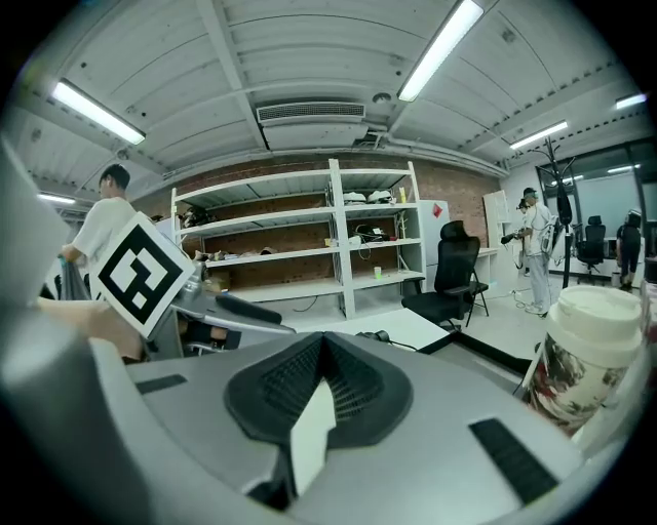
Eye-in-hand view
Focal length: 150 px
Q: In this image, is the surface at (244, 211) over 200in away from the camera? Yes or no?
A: No
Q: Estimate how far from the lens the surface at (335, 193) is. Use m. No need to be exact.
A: 1.51
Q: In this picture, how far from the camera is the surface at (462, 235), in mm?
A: 1102
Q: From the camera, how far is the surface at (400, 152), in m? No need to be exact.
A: 2.00
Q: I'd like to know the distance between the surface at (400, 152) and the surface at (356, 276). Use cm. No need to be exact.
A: 203
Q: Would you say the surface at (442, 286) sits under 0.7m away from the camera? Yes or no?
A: No
